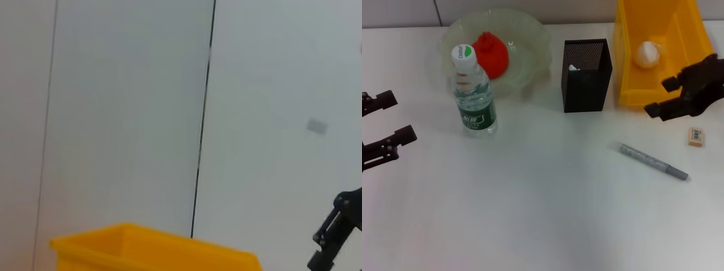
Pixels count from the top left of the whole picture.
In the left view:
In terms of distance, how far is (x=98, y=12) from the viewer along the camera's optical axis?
72.8 centimetres

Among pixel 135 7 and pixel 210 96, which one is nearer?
pixel 135 7

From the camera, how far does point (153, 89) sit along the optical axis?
869 mm

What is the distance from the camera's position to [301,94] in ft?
3.17

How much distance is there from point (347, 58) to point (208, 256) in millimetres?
439

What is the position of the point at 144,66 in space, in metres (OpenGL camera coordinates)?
(-0.053, 0.101, -0.840)

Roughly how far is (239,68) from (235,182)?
0.20m

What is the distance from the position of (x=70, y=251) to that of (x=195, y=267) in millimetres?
154

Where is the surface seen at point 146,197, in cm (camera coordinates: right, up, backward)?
(-5.4, -9.5, -88.6)

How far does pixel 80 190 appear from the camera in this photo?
2.408 ft

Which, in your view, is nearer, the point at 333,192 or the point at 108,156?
the point at 108,156

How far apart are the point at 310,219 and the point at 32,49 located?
55.0 cm

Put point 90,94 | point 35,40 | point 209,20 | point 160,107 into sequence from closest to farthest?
point 35,40, point 90,94, point 160,107, point 209,20

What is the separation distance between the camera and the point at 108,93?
766mm

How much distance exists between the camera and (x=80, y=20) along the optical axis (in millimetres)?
696

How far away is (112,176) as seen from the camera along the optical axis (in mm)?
798

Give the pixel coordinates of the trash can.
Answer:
(164, 262)

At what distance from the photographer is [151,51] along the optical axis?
85.1 cm
